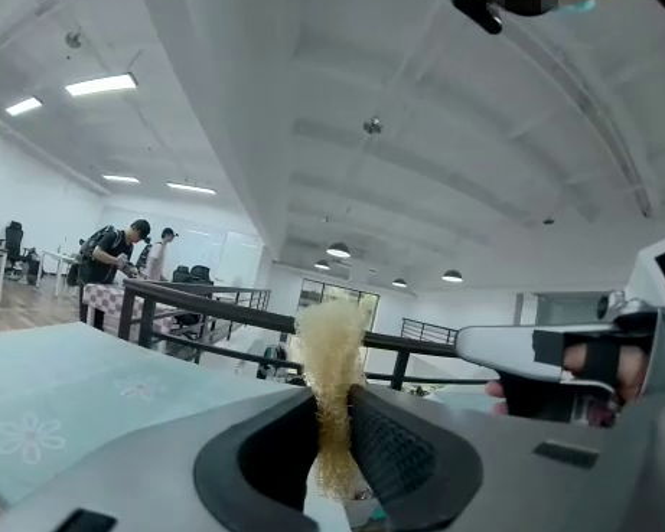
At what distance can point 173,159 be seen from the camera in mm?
3720

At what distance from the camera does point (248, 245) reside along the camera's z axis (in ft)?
14.669

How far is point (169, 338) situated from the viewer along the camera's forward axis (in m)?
0.888

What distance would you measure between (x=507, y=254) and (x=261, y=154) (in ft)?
19.732

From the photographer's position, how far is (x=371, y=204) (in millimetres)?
4644

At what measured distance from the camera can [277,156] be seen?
2.946 m

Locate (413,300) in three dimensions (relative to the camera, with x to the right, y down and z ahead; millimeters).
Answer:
(2715, 1139, 6975)

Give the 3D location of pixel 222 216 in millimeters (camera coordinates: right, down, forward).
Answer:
(-2347, -1083, 4368)

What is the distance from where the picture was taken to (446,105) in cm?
210.6

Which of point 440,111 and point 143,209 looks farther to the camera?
point 143,209

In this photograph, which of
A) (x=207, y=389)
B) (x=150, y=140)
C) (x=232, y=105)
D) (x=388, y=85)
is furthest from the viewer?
(x=150, y=140)

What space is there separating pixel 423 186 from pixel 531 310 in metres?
4.002

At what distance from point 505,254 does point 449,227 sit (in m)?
1.852

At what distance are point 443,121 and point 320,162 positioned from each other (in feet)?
6.760

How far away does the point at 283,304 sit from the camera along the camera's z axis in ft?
20.550

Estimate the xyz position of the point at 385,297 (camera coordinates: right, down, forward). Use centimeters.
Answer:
(179.9, 105.6, 713.8)

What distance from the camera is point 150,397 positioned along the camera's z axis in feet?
1.436

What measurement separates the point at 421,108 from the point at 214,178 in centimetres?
423.9

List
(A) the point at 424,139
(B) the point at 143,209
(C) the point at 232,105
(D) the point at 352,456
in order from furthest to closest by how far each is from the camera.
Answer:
(B) the point at 143,209 → (A) the point at 424,139 → (C) the point at 232,105 → (D) the point at 352,456

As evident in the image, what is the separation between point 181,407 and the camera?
45.2cm

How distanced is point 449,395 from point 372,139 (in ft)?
10.711
